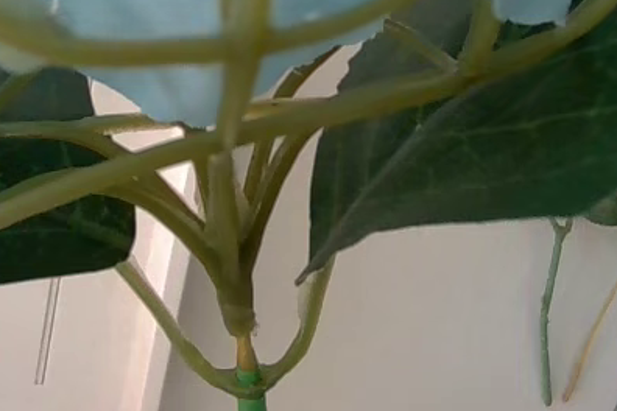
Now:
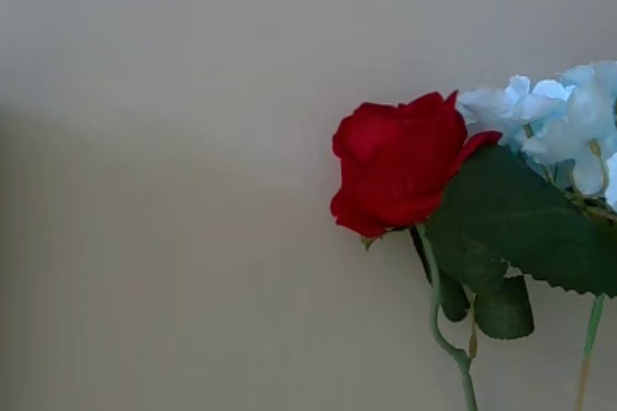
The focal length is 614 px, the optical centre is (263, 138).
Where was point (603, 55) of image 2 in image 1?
out of view
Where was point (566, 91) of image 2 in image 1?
out of view
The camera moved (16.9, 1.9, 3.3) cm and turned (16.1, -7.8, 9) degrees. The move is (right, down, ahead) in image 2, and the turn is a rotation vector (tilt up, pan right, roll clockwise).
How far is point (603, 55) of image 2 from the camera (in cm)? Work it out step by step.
Match in image 1: out of view, so can't triangulate
Depth by eye: about 37.9 cm
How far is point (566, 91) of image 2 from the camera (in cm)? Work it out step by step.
Match in image 1: out of view, so can't triangulate
Depth by eye: about 30.1 cm
